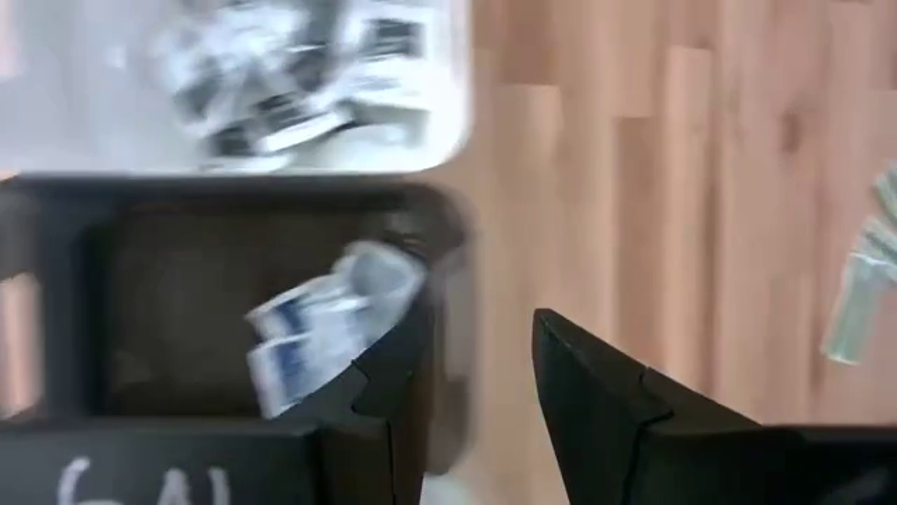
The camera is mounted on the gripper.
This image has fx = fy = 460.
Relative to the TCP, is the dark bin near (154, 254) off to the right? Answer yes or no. no
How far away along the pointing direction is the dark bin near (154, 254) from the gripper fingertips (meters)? about 0.135 metres
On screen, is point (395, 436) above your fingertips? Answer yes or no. no
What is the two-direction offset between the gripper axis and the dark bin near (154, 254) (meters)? left by 0.173 metres, then down by 0.028 metres
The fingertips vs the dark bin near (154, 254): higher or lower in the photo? lower
